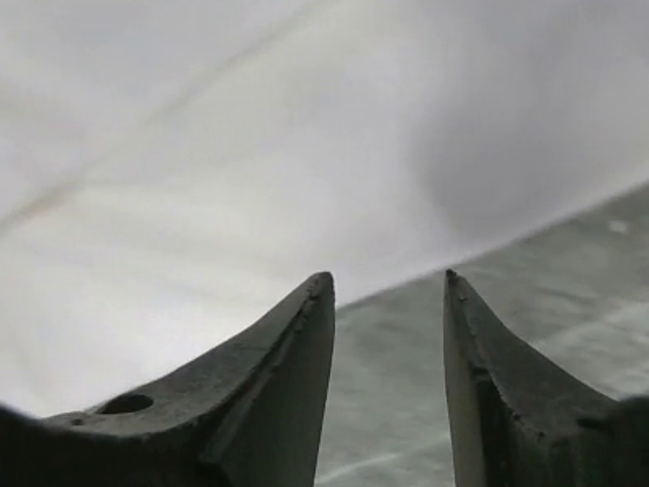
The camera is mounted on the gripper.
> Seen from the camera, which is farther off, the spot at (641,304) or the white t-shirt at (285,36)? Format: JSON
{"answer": "spot at (641,304)"}
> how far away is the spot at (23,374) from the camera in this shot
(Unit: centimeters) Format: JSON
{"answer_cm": 27.8}
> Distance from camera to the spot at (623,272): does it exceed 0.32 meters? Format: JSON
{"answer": false}
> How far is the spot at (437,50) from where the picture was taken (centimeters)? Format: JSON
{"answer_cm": 17.8}
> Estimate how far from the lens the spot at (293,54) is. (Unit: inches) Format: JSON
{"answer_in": 7.3}
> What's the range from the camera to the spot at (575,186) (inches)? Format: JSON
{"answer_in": 7.6}
